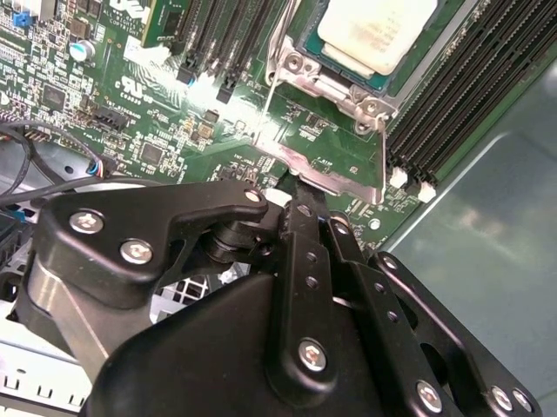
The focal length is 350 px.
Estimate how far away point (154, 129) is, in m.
0.197
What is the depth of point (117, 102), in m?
0.188
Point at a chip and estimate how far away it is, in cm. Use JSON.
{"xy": [53, 99], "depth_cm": 18.8}
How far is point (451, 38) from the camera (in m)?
0.164
